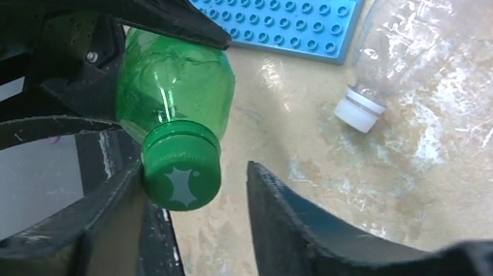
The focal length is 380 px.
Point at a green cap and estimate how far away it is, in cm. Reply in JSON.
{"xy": [181, 152], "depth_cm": 13.5}
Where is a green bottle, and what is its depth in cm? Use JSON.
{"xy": [175, 92], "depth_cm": 16.3}
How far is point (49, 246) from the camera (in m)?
0.069
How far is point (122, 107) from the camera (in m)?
0.185
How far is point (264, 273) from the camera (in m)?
0.108
